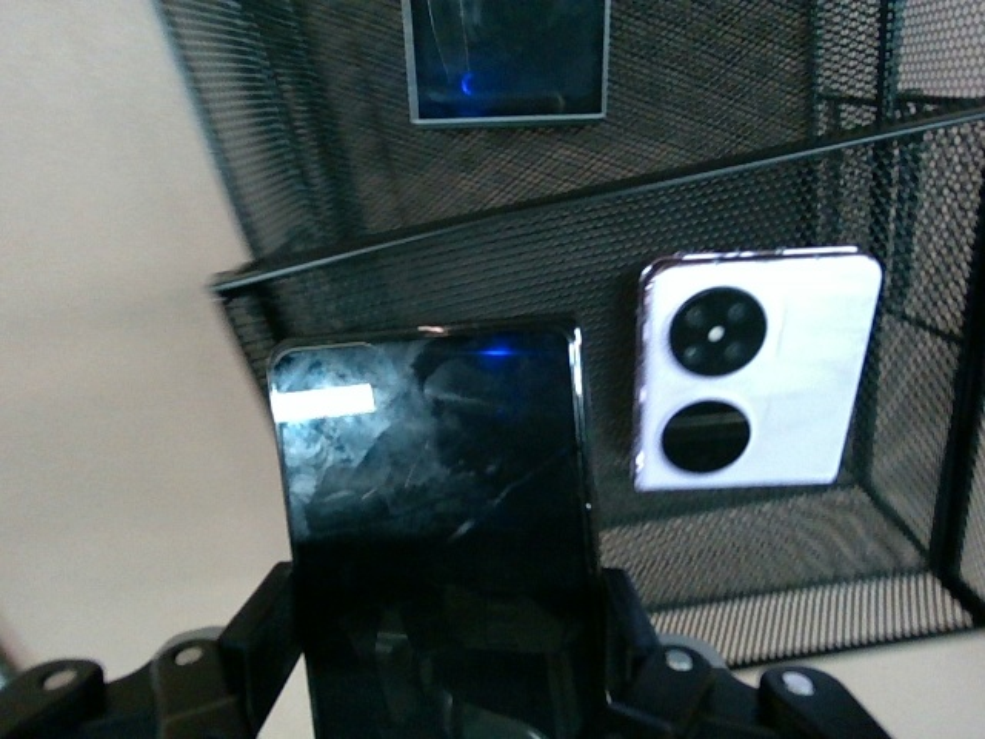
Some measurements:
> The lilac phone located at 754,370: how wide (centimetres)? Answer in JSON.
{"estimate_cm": 7.7}
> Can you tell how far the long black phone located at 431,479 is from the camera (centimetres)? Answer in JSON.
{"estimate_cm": 14.0}
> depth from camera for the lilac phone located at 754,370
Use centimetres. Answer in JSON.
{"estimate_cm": 20.0}
